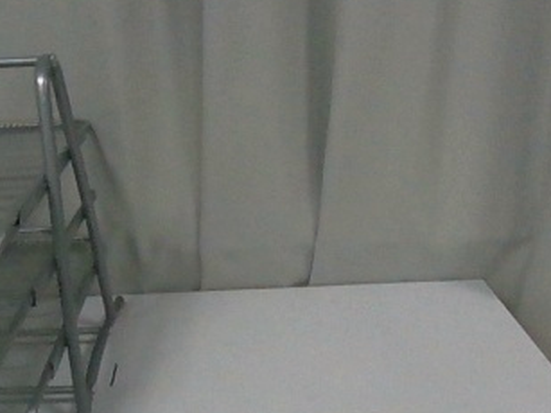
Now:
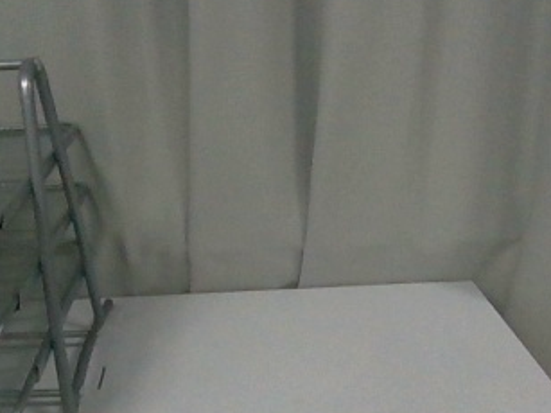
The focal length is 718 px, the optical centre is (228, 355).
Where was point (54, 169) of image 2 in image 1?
[68, 166]
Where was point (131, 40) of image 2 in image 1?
[145, 37]
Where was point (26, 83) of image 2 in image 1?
[41, 79]
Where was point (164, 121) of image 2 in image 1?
[176, 118]
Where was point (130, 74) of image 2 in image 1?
[143, 71]
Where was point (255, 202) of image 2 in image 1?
[267, 199]
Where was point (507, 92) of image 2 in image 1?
[520, 90]
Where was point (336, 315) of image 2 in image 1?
[347, 312]
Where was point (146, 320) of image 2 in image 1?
[157, 317]
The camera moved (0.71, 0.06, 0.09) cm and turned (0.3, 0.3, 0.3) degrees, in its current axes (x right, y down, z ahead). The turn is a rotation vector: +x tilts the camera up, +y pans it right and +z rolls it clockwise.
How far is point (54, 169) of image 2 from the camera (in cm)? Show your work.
Match in image 1: (68, 166)
Lens distortion: small
Without the rotation = (68, 166) rotated by (-0.3, -0.3, -0.3) degrees = (63, 171)
Disparity in x = 63 - 54 = 9 px, too small to triangulate
Estimated depth ≈ 61.7 cm
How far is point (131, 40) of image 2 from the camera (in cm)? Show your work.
Match in image 1: (145, 37)
Lens distortion: small
Without the rotation = (145, 37) rotated by (-0.3, -0.3, -0.3) degrees = (140, 42)
Disparity in x = 140 - 131 = 9 px, too small to triangulate
Estimated depth ≈ 63.1 cm
